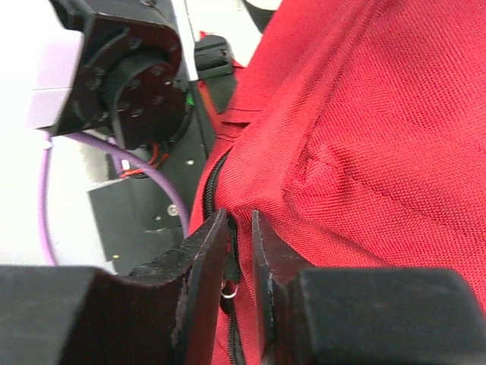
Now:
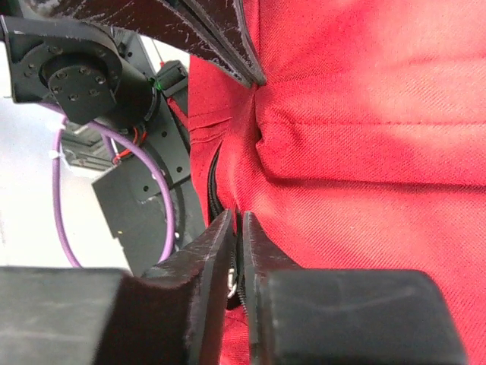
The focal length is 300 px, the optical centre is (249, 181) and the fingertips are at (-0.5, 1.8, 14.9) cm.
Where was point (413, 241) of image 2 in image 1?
out of view
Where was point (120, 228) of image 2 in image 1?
[116, 252]
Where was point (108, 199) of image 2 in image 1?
[107, 215]
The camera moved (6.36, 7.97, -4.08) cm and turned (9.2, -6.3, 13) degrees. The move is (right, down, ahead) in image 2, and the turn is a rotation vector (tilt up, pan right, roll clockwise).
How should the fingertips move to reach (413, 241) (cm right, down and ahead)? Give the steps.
In image 1: out of view, so can't triangulate
Estimated depth ≈ 14.3 cm
Right of the camera = (x − centre x) × depth ÷ focal length = (413 − 249) × 14.3 ÷ 300 = 7.8 cm
Down from the camera = (y − centre y) × depth ÷ focal length = (241 − 181) × 14.3 ÷ 300 = 2.9 cm
Offset = (right, down, depth) − fingertips = (7.8, 2.9, 14.3) − (-0.5, 1.8, 14.9) = (8.3, 1.1, -0.6) cm
Would closing now pinch that exact spot? no
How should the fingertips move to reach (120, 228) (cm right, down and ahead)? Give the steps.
In image 1: (116, 252)
Lens distortion: small
With the camera's turn undone = (116, 252) rotated by (-9.2, 6.3, -13) degrees = (172, 327)
Shift in y = 327 − 228 = 99 px
Pixels from centre = 327 − 181 = 146 px
Depth = (focal length × move down − pixels from centre × move ahead) ÷ shift = (300 × 7.97 − 146 × (-4.08)) ÷ 99 = (2391 − (-595.68)) ÷ 99 = 2986.68 ÷ 99 = 30.2 cm
Right of the camera = (x − centre x) × depth ÷ focal length = (120 − 249) × 30.2 ÷ 300 = -13.0 cm
Down from the camera = (y − centre y) × depth ÷ focal length = (228 − 181) × 30.2 ÷ 300 = 4.7 cm
Offset = (right, down, depth) − fingertips = (-13.0, 4.7, 30.2) − (-0.5, 1.8, 14.9) = (-12.5, 2.9, 15.3) cm
Would closing now pinch that exact spot? no
